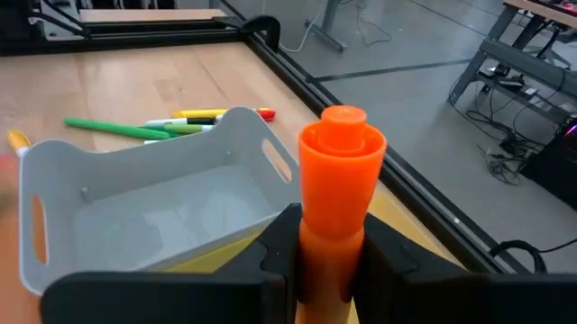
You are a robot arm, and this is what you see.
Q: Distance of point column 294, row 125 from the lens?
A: In this image, the depth of point column 294, row 125 is roughly 43.4 centimeters.
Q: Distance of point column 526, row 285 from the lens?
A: In this image, the depth of point column 526, row 285 is roughly 3.4 centimeters.
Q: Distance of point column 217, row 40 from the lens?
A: In this image, the depth of point column 217, row 40 is roughly 58.0 centimeters.
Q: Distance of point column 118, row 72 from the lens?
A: In this image, the depth of point column 118, row 72 is roughly 45.0 centimeters.
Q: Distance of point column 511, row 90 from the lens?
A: In this image, the depth of point column 511, row 90 is roughly 226.0 centimeters.
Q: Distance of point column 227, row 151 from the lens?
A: In this image, the depth of point column 227, row 151 is roughly 33.1 centimeters.
